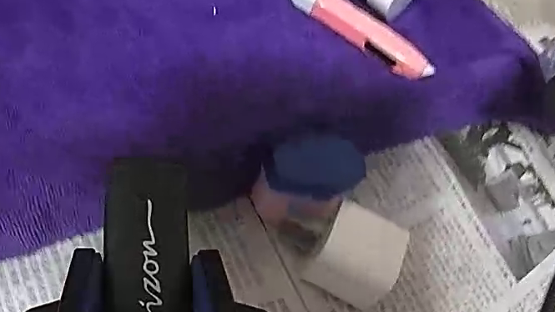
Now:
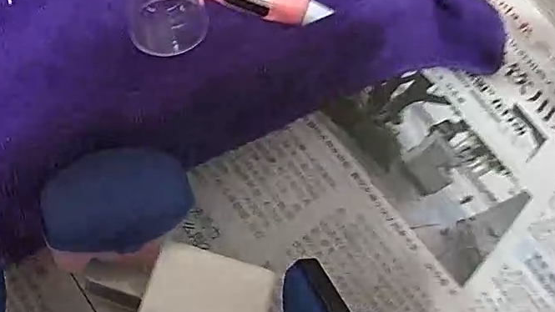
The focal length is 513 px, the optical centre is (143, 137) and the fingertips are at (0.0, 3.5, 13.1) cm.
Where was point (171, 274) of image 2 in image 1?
[348, 221]
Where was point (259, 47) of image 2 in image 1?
[388, 88]
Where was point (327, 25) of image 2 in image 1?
[439, 79]
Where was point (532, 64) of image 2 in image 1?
out of view
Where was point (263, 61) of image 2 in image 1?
[389, 98]
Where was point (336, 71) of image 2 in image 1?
[450, 109]
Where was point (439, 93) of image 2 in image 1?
[516, 141]
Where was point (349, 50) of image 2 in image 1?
[453, 99]
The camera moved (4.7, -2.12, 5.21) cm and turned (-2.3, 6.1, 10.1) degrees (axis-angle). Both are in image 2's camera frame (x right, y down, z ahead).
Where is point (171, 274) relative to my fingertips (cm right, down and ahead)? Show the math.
Match in image 1: (348, 221)
Lens distortion: too large to triangulate
Depth ≈ 11.2 cm
Right of the camera = (x − centre x) × depth ÷ focal length = (171 − 143) × 11.2 ÷ 513 = 0.6 cm
Down from the camera = (y − centre y) × depth ÷ focal length = (274 − 137) × 11.2 ÷ 513 = 3.0 cm
From the fingertips = (right, down, depth) − fingertips = (0.6, 3.0, 11.2) − (0.0, 3.5, 13.1) = (0.6, -0.5, -1.9) cm
If I closed now, would that point be between the fingertips? yes
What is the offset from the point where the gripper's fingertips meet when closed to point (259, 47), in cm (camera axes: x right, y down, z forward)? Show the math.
Match in image 1: (388, 88)
Lens distortion: too large to triangulate
Depth ≈ 13.8 cm
Right of the camera = (x − centre x) × depth ÷ focal length = (259 − 143) × 13.8 ÷ 513 = 3.1 cm
Down from the camera = (y − centre y) × depth ÷ focal length = (47 − 137) × 13.8 ÷ 513 = -2.4 cm
From the fingertips = (right, down, depth) − fingertips = (3.1, -2.4, 13.8) − (0.0, 3.5, 13.1) = (3.1, -5.9, 0.7) cm
If I closed now, would that point be between the fingertips? no
